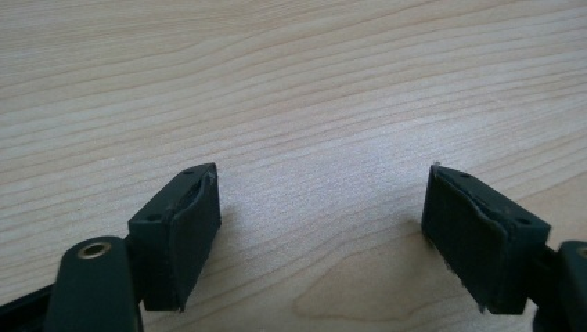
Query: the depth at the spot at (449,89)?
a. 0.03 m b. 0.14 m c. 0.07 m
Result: b
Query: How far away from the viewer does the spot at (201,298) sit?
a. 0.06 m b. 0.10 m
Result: b
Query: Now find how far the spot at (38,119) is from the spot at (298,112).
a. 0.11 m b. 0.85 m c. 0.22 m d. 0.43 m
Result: a
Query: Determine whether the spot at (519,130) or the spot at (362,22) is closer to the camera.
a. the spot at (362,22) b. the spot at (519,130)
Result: b
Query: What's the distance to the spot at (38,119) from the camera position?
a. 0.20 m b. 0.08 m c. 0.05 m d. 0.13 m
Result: d
